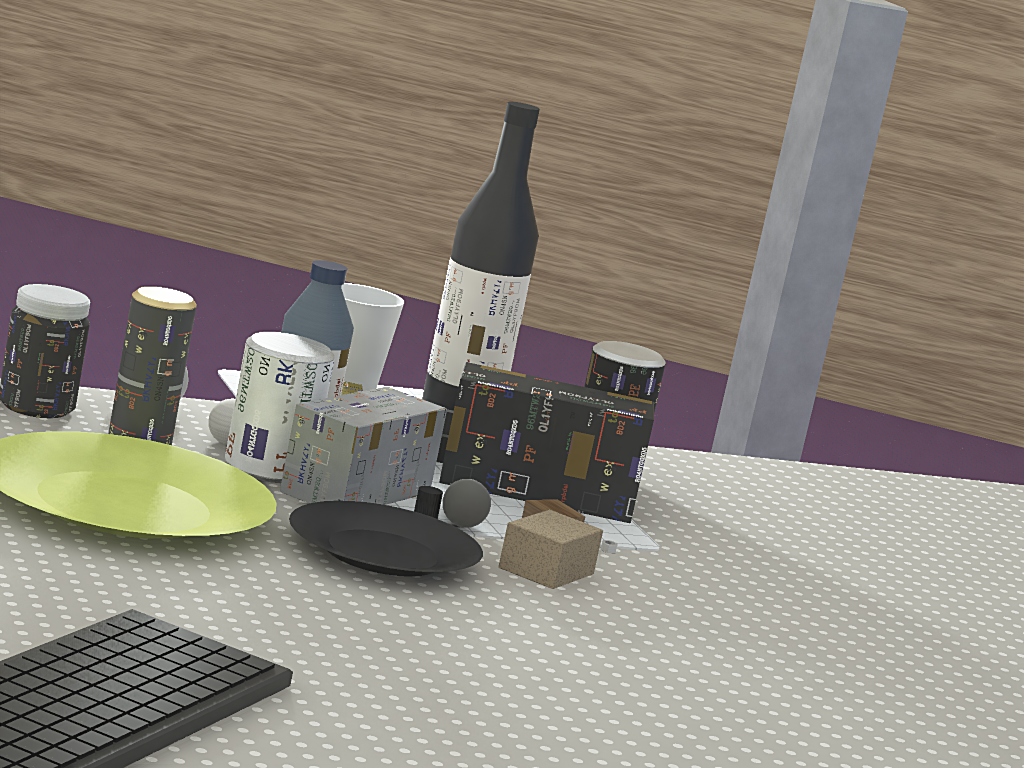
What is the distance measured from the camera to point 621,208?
5.65m

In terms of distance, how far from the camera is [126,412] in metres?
2.16

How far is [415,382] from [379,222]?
0.76m

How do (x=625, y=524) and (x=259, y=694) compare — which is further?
(x=625, y=524)

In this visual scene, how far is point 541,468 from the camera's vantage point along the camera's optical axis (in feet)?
7.41

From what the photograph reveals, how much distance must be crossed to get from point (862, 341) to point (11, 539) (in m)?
3.85

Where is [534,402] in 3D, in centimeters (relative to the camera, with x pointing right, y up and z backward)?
(1.9, -1.6, -224.6)

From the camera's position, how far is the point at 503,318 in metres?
2.42

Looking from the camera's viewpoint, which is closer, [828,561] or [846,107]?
[828,561]

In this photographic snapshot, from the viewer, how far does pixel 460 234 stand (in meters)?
2.42

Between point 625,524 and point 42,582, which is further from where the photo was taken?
point 625,524

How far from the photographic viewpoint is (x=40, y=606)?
1.81 metres

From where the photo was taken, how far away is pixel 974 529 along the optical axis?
247.9 cm

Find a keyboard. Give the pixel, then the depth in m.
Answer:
[122, 692], 1.653 m

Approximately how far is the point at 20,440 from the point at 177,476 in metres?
0.13

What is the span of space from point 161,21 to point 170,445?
146.96 inches

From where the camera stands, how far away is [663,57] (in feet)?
18.25

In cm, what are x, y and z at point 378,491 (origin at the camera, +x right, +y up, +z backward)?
(-10.9, -8.8, -216.2)
